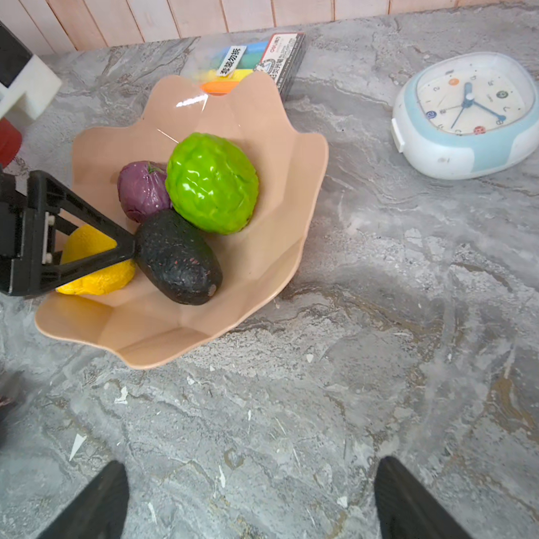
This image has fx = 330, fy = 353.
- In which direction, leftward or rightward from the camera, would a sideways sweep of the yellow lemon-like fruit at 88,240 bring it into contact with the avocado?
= rightward
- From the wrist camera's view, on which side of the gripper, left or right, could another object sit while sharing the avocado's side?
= left
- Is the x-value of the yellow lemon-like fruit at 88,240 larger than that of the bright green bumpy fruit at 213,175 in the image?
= no
